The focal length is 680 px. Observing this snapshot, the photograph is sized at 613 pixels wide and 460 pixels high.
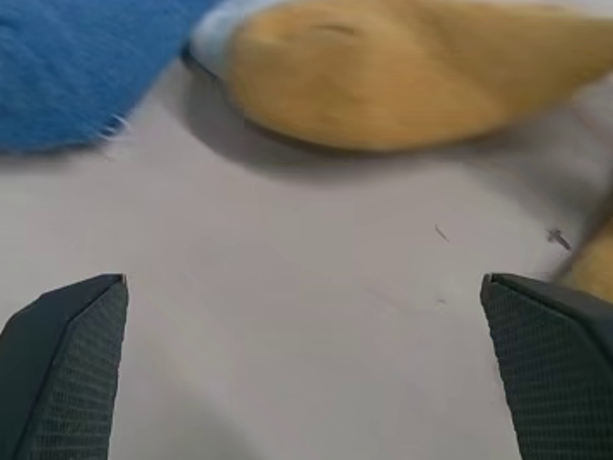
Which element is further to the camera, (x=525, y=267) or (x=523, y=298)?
(x=525, y=267)

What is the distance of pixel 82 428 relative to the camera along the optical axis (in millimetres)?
76

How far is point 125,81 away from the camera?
18.3 centimetres

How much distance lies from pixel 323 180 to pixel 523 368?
11.4 centimetres

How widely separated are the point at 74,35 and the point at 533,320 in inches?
5.85

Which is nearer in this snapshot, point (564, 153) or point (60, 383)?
point (60, 383)

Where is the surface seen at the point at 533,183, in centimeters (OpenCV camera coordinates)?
(7.2, -1.5, 22.4)

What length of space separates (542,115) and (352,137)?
0.092 meters

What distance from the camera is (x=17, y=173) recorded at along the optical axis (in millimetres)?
173

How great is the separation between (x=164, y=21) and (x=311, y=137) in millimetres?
62

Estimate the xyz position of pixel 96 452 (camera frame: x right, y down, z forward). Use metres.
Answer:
(-0.026, 0.028, 0.082)

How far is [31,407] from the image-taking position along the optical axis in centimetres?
6.4

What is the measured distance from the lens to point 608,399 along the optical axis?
0.238 ft

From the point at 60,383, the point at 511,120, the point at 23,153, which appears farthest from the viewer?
the point at 511,120

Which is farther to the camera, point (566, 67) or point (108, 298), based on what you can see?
point (566, 67)

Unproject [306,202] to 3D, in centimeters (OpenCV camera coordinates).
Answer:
(-0.1, -0.8, 19.2)

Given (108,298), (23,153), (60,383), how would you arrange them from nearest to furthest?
(60,383)
(108,298)
(23,153)

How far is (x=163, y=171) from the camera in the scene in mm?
186

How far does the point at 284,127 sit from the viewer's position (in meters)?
0.197

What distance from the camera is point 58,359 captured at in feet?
0.231

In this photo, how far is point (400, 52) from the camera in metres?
0.202

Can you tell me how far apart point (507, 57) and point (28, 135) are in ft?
0.461
